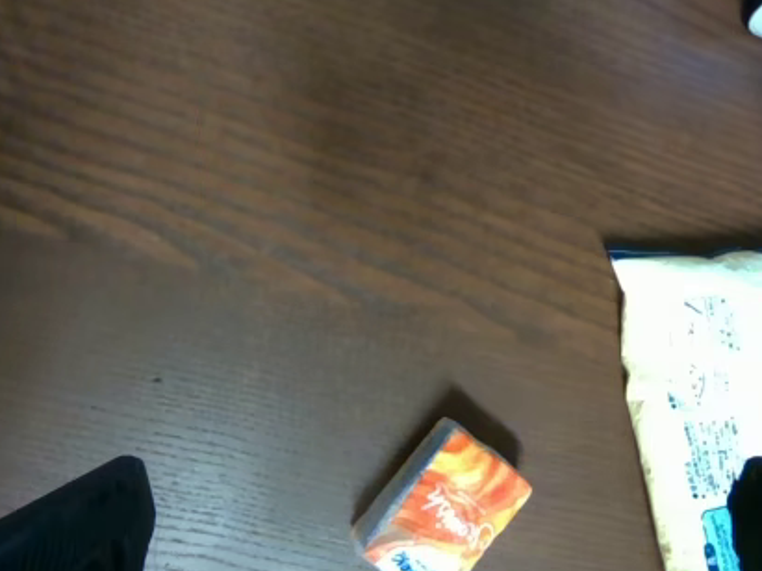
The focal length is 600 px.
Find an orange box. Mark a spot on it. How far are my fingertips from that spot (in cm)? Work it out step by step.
Where the fingertips would meet: pixel (430, 494), depth ≈ 9.5 cm
Orange box: pixel (455, 495), depth ≈ 27.6 cm
Forward = object depth - fingertip depth = 27.6 - 9.5 = 18.1 cm
Right of the fingertips ≈ 0.9 cm
Down from the fingertips ≈ 6.5 cm
Total distance = √(forward² + right² + down²) = √(18.1² + 0.9² + 6.5²) = 19.3 cm
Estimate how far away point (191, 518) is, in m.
0.28
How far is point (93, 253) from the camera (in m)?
0.28
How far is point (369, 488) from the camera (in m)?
0.30
